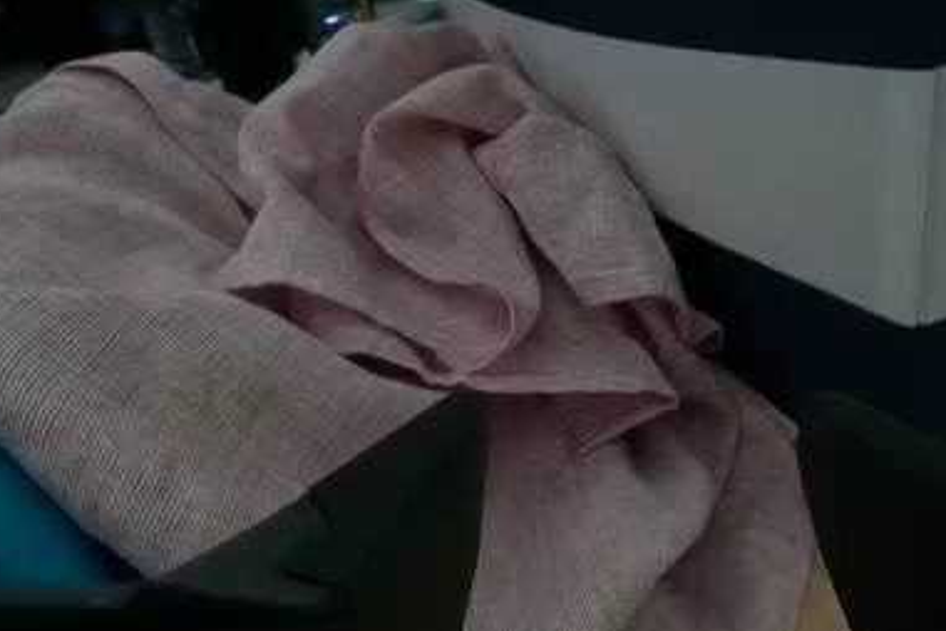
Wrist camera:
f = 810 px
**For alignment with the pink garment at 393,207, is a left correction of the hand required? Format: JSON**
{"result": true}

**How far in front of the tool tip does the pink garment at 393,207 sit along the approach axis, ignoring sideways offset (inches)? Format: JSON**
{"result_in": 6}

